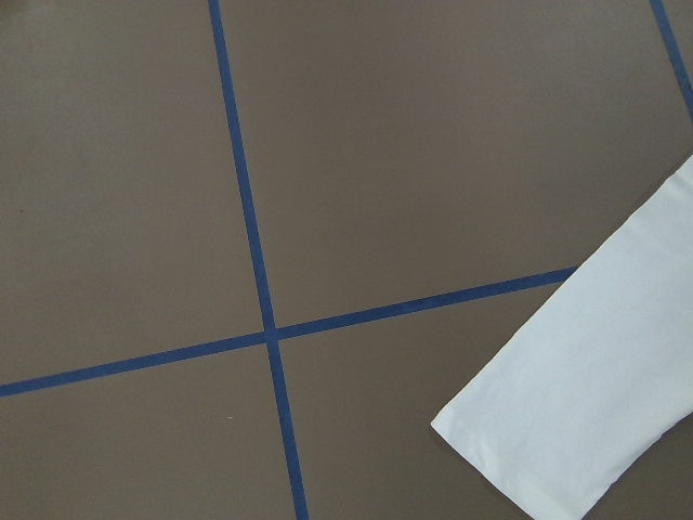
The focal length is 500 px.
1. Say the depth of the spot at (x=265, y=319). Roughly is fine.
43 cm.
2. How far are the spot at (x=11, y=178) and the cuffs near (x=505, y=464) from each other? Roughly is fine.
51 cm.
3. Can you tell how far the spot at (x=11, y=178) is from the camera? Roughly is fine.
47 cm.
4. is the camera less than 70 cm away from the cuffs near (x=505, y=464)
Yes.
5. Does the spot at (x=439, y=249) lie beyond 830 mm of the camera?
No.
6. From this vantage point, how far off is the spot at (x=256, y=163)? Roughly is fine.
46 cm.
